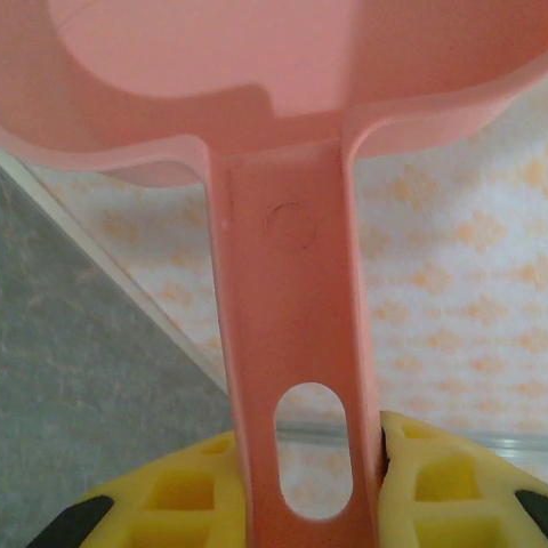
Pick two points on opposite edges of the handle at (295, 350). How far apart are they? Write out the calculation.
Physical size ~ 2.4 cm
Edges: (225, 359), (368, 341)
Apparent size = sqrt((368 - 225)**2 + (359 - 341)**2) = 144 px
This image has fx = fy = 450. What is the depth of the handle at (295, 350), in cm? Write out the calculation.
Distance = focal length * physical size / apparent size = 450 * 2.4 / 144 = 7.5 cm
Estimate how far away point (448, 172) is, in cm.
42.6
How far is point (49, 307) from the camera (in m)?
0.514
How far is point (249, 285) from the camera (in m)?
0.081
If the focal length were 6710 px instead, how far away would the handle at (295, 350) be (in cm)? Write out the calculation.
Distance = focal length * physical size / apparent size = 6710 * 2.4 / 144 = 111.8 cm
